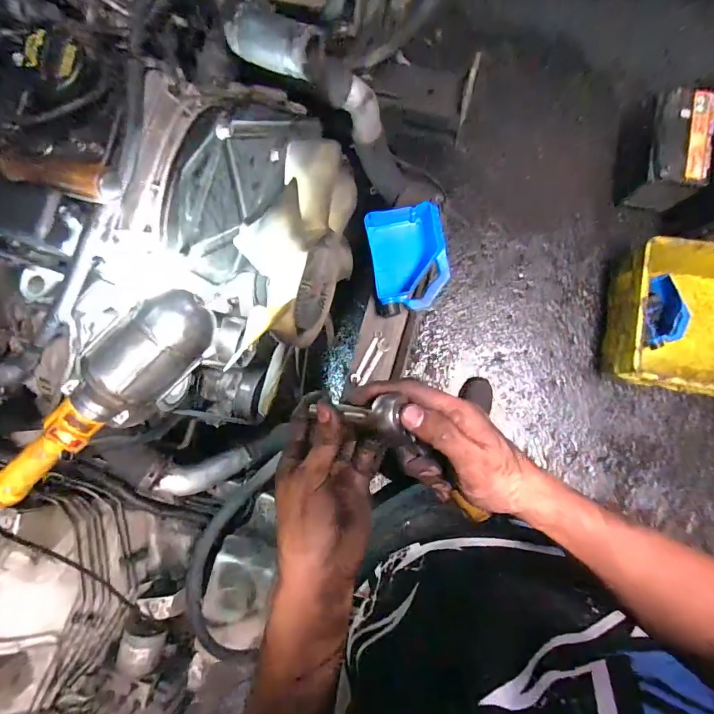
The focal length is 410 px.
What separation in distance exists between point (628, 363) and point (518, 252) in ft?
1.60

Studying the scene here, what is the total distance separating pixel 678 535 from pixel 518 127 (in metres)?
1.39

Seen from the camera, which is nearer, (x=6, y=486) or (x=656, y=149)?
(x=6, y=486)

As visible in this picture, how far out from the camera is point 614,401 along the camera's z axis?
4.397 feet

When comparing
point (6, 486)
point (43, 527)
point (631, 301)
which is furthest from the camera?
point (631, 301)

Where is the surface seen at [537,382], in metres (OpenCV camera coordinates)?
(0.605, 0.087, 1.366)

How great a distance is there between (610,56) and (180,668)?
5.922ft

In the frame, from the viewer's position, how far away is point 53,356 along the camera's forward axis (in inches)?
17.49

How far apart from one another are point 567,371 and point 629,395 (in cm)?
20.7

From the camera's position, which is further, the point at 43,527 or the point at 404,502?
the point at 43,527

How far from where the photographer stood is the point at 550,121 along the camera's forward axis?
128.7 cm

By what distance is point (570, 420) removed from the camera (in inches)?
53.08

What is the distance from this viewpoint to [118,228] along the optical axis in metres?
0.39

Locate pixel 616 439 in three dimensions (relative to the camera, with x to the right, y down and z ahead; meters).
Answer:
(0.853, 0.270, 1.339)

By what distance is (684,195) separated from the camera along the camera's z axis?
1250 mm

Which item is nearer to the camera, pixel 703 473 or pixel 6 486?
pixel 6 486

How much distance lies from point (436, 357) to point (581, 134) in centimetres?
84.3

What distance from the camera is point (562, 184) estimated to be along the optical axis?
135.1 cm

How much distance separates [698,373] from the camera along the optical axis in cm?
132.0

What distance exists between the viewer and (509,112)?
4.115 feet

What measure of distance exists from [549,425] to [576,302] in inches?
16.52

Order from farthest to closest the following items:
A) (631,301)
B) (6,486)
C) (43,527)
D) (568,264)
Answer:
(568,264) → (631,301) → (43,527) → (6,486)

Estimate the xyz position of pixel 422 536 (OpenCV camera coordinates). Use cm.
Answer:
(7.3, 19.9, 45.4)
